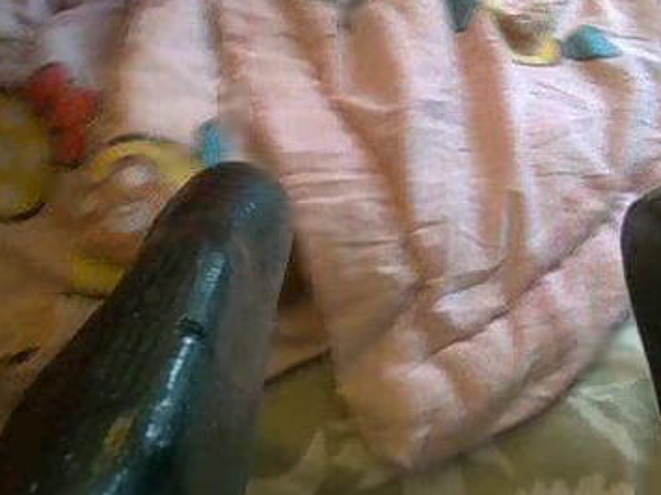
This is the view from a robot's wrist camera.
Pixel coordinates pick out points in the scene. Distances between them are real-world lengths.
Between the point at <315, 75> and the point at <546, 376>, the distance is 19.5 centimeters.
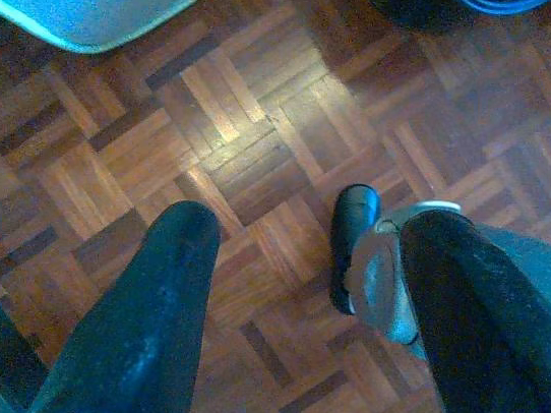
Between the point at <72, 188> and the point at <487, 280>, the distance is 69.1 centimeters.
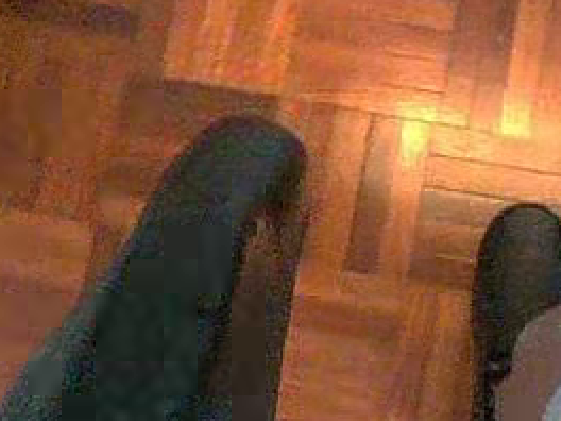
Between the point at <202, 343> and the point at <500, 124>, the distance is 59.5 centimeters.
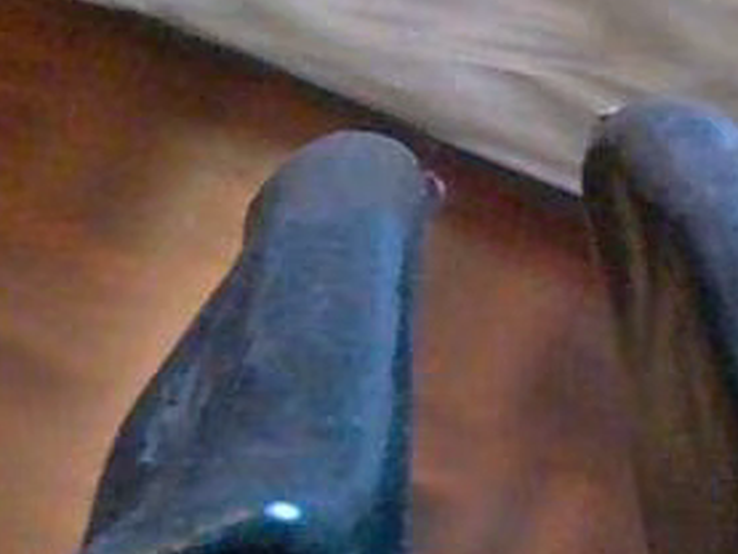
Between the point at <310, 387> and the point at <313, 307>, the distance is 0.6 centimeters.
